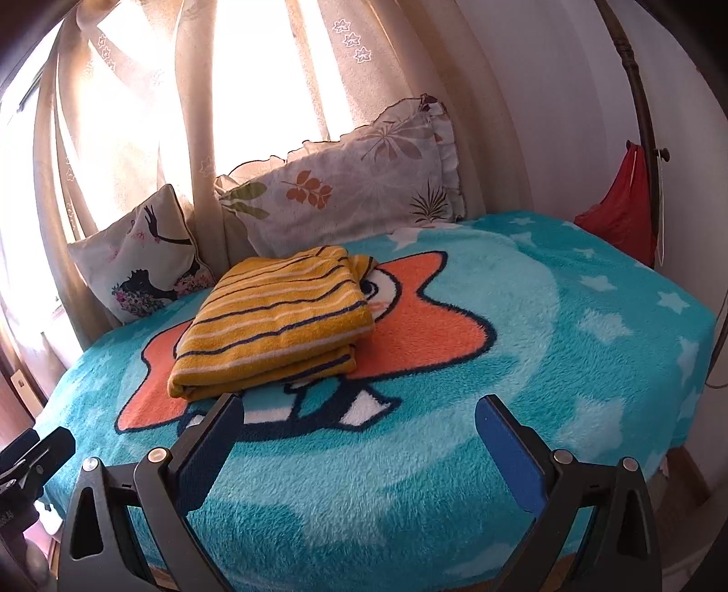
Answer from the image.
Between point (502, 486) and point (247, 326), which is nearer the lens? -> point (502, 486)
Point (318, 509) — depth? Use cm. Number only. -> 13.0
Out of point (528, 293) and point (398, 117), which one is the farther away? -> point (398, 117)
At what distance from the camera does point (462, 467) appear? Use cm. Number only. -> 13.3
